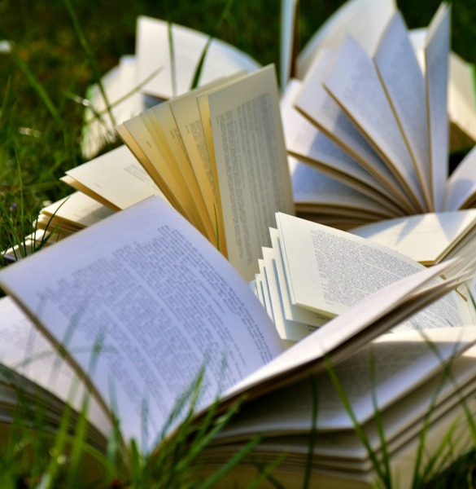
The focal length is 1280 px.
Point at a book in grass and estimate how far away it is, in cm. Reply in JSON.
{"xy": [220, 160], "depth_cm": 87.0}
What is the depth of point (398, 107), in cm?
98.2
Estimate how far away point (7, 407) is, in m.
0.72
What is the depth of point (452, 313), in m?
0.82
